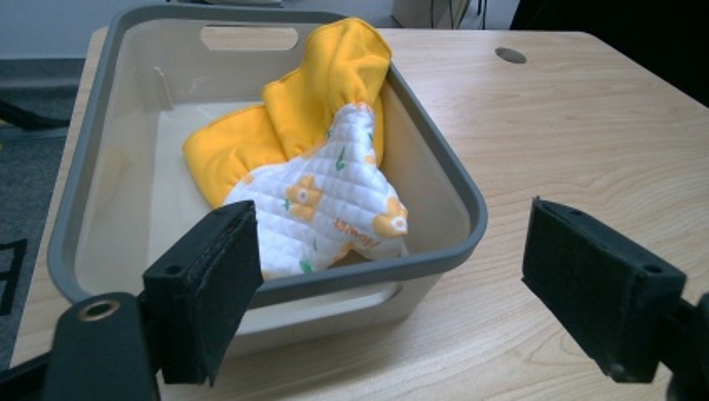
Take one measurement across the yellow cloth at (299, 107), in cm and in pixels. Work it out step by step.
Real span ≈ 15.4 cm
Edges: (187, 139), (382, 84)
Apparent span = sqrt((382 - 187)^2 + (139 - 84)^2) = 203 px
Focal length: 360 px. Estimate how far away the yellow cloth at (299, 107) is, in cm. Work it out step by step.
Distance = focal length * real span / apparent span = 360 * 15.4 / 203 = 27.3 cm
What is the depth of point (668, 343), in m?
0.064
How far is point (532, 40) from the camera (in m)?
0.603
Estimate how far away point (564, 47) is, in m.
0.605
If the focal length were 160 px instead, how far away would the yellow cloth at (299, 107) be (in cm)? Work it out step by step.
Distance = focal length * real span / apparent span = 160 * 15.4 / 203 = 12.1 cm
